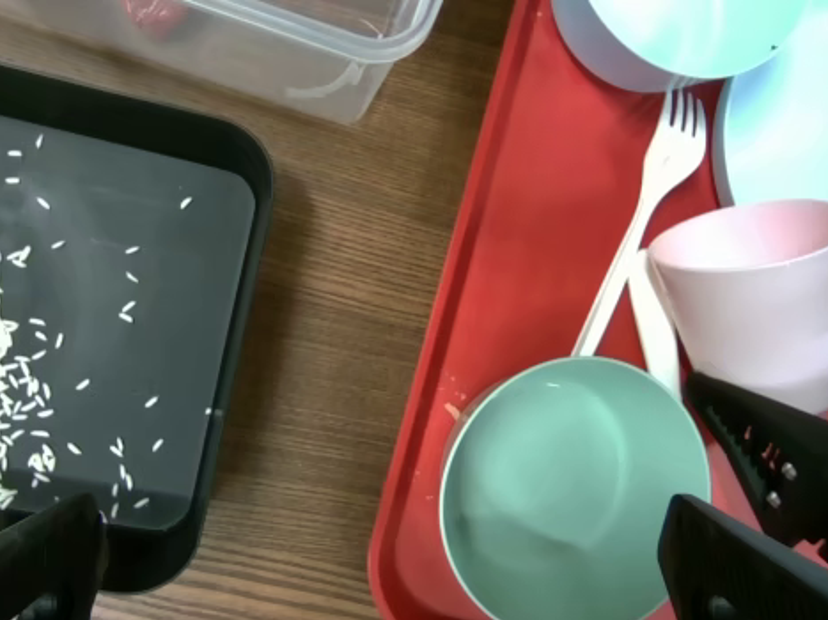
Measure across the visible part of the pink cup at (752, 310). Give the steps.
Physical span ~ 8.1 cm
Opposite edges: (752, 204), (752, 390)
Apparent span = 390 - 204 = 186 px
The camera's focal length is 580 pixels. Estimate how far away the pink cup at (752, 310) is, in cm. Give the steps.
Depth = focal length * physical span / apparent span = 580 * 8.1 / 186 = 25.3 cm
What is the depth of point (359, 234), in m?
0.27
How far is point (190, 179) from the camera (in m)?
0.26
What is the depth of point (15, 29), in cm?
24.9
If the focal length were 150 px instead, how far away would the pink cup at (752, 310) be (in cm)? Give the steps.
Depth = focal length * physical span / apparent span = 150 * 8.1 / 186 = 6.5 cm
